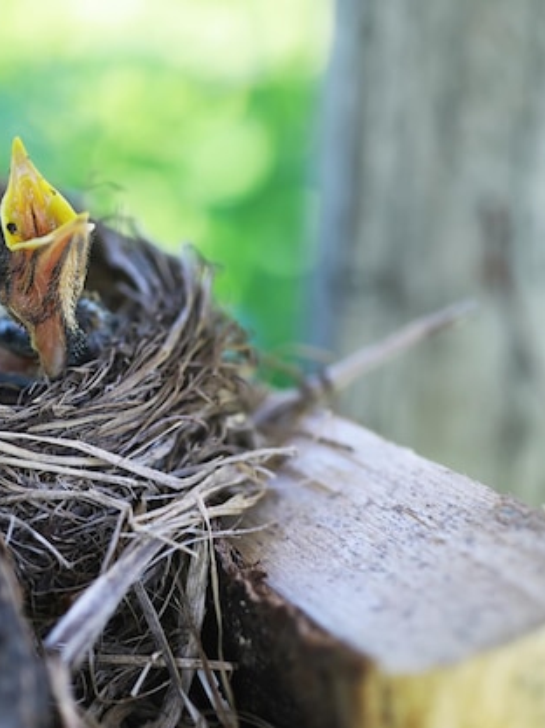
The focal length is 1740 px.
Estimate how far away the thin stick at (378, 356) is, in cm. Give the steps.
Edge pixels: (253, 419), (476, 304)
Physical span ≈ 6.5 cm
Span in the image = √((476 − 253)² + (419 − 304)²) = 251 px
Distance from the camera = focal length × physical span / span in the image = 1740 × 6.5 / 251 = 45.1 cm
